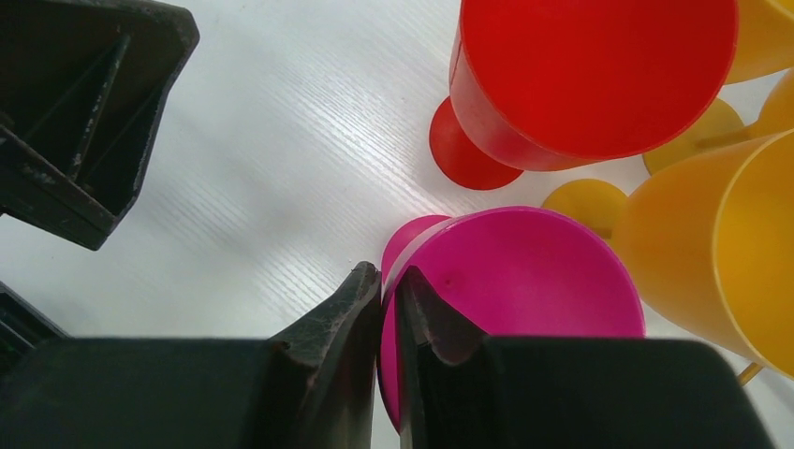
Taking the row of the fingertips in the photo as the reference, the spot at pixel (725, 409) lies below it.
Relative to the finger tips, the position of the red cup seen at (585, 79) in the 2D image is higher.
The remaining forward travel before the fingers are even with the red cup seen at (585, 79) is 5.8 cm.
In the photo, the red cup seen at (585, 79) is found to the right of the gripper.
